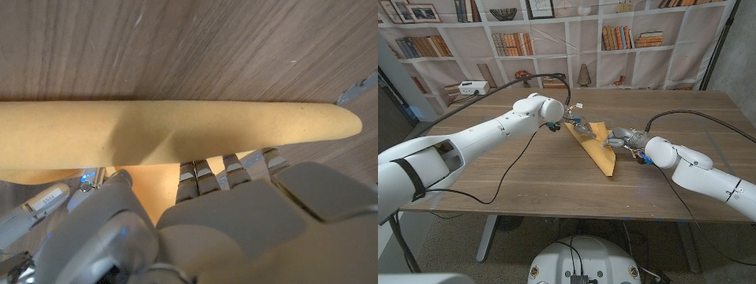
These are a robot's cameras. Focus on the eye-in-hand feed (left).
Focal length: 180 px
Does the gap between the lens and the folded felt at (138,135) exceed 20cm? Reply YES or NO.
NO
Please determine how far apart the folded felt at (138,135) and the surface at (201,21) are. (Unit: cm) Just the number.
6.8
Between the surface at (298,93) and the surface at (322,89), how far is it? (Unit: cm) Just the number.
1.9
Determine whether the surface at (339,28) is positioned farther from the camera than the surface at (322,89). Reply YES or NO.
NO
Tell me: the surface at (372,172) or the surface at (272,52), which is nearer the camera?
surface at (272,52)
